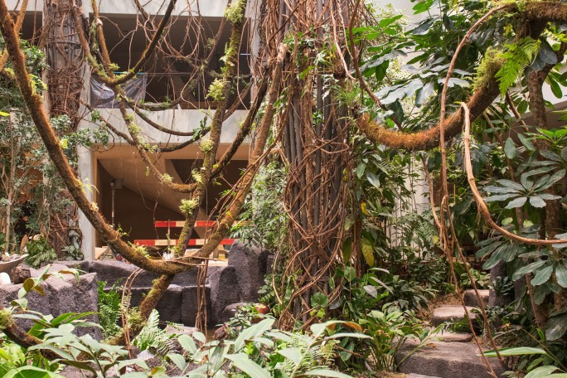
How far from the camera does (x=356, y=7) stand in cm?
215

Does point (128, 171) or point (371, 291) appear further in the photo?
point (128, 171)

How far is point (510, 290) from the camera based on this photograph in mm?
4496

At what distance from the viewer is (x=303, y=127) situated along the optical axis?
11.9 ft

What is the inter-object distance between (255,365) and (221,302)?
6171 millimetres

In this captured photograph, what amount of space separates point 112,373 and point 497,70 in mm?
1930

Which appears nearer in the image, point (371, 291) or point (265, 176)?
point (371, 291)

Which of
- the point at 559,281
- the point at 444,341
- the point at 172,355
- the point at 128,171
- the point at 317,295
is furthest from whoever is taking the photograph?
the point at 128,171

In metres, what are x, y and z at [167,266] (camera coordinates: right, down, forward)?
(-0.58, 0.39, 2.79)

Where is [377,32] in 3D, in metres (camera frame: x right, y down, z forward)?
(0.51, -0.86, 3.24)

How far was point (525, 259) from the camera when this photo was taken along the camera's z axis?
302cm

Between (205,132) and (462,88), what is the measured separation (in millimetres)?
2482

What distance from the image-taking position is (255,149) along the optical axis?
3360 mm

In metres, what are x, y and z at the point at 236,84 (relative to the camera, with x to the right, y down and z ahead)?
(-0.35, -0.78, 4.29)

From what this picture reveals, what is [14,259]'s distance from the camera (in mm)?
5690

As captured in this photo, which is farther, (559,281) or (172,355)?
(559,281)

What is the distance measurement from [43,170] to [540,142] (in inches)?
232

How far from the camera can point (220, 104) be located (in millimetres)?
3517

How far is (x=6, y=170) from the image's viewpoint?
6.89 m

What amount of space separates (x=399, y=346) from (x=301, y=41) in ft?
6.69

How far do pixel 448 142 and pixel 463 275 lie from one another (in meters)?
3.50

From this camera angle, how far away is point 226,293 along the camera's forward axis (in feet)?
24.3

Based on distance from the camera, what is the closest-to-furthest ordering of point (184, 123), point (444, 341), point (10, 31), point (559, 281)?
1. point (10, 31)
2. point (559, 281)
3. point (444, 341)
4. point (184, 123)
